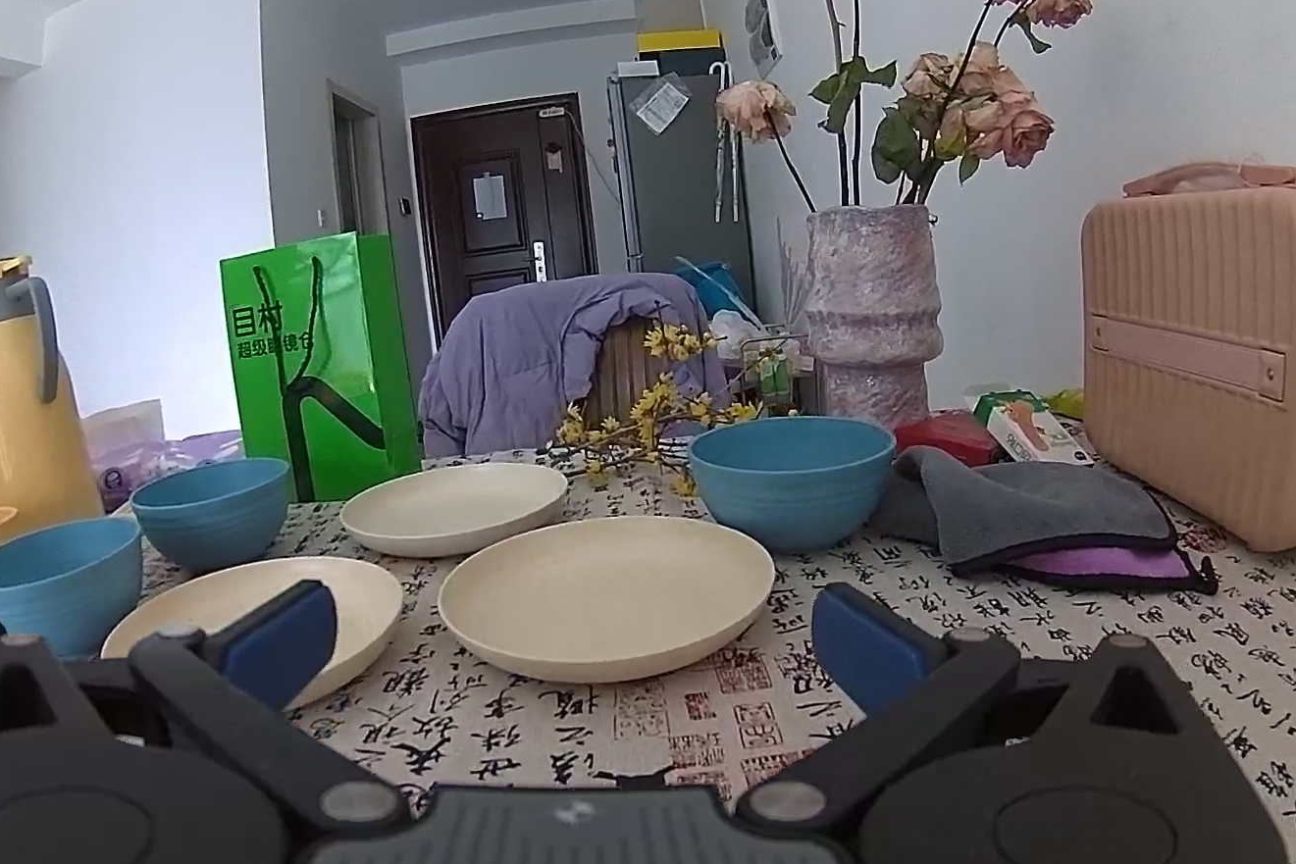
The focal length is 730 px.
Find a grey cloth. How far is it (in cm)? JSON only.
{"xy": [986, 515], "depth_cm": 39.0}
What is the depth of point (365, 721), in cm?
33.9
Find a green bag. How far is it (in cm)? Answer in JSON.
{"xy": [321, 374], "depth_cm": 71.3}
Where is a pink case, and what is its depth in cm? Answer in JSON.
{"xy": [1204, 422], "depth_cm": 36.9}
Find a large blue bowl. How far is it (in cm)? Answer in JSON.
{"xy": [796, 484], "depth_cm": 43.6}
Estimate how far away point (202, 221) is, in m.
2.77
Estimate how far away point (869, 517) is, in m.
0.49
